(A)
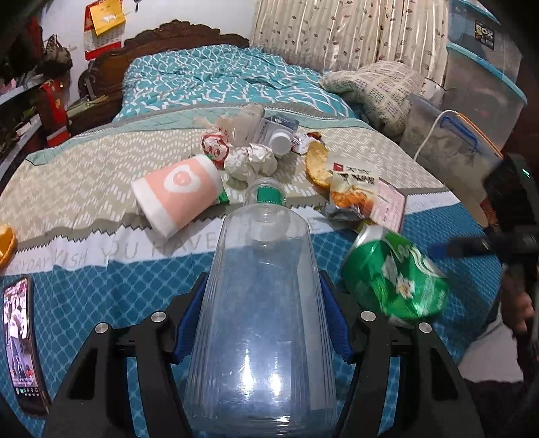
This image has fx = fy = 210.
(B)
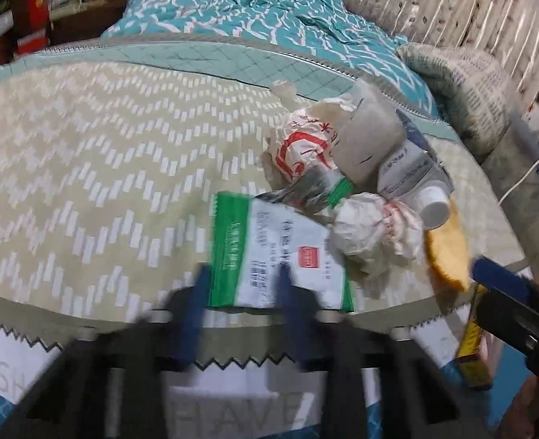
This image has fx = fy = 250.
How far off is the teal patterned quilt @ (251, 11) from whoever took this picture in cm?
about 64.8 centimetres

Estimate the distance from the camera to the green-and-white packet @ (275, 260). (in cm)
about 14.0 centimetres

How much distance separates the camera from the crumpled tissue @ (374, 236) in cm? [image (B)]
about 13.5 centimetres

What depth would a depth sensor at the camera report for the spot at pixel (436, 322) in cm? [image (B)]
about 15.6 centimetres

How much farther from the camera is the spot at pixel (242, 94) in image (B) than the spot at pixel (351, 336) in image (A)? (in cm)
17.8 centimetres

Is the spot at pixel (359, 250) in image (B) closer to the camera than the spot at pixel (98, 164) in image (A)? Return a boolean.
true

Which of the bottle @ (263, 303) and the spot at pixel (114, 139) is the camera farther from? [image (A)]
the spot at pixel (114, 139)

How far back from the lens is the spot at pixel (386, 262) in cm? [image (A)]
about 14.0 centimetres

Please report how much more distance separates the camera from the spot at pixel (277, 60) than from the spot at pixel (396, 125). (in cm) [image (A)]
about 84.9 centimetres

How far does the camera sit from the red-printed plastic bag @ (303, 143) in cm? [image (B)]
about 15.6 centimetres

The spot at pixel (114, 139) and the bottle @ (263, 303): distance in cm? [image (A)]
about 46.0 centimetres

